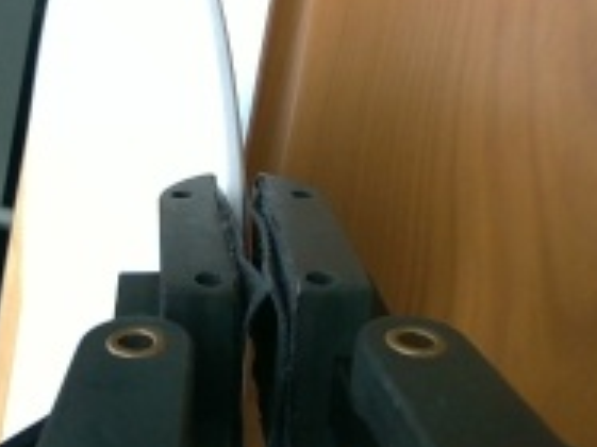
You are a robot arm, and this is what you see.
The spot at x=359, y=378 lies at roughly 8 cm from the camera.
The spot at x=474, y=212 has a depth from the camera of 20 cm.
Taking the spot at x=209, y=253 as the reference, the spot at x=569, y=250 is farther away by 8 cm.
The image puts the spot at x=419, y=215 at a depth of 21 cm.
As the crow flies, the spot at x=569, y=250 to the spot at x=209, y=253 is 11 cm.
